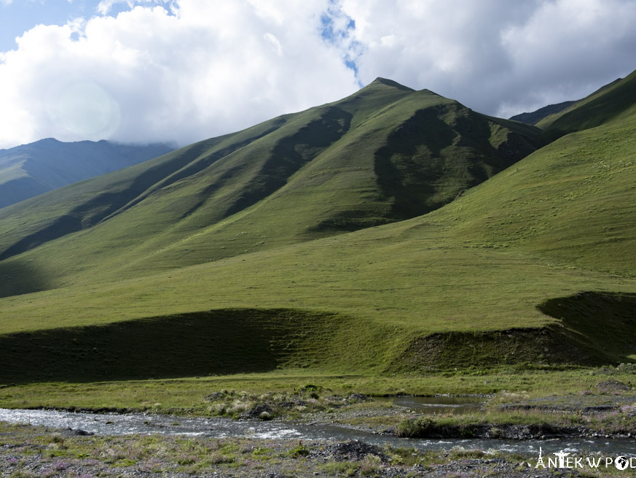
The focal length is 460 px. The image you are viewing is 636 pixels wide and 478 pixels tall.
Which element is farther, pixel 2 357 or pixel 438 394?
pixel 2 357

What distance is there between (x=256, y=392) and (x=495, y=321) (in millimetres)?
29312

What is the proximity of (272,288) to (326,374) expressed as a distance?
31.2 meters

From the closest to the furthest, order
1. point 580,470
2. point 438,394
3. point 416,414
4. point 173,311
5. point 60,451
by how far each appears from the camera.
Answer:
point 580,470 → point 60,451 → point 416,414 → point 438,394 → point 173,311

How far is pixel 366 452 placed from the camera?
77.3ft

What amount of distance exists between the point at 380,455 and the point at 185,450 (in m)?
10.7

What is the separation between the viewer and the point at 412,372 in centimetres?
4809

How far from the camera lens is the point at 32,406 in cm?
3987

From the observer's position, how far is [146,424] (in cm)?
3382

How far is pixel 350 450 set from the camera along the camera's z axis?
2374 cm

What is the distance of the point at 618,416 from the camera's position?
2732cm

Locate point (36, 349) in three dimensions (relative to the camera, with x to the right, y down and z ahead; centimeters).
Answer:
(-3175, 1244, 5264)

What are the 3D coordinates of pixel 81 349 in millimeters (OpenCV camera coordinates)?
(-27069, 12752, 53562)

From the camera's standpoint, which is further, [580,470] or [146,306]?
[146,306]

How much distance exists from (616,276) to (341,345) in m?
52.0

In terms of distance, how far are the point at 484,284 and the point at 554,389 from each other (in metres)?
37.8

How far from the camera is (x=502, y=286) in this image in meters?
71.4

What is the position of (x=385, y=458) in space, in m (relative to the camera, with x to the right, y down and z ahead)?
(3.32, 10.87, 22.92)

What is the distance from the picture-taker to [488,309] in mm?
59816

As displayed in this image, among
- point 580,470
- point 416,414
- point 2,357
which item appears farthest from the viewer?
point 2,357

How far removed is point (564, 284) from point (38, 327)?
237 ft

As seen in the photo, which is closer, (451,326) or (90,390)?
(90,390)

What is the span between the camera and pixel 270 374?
170 feet
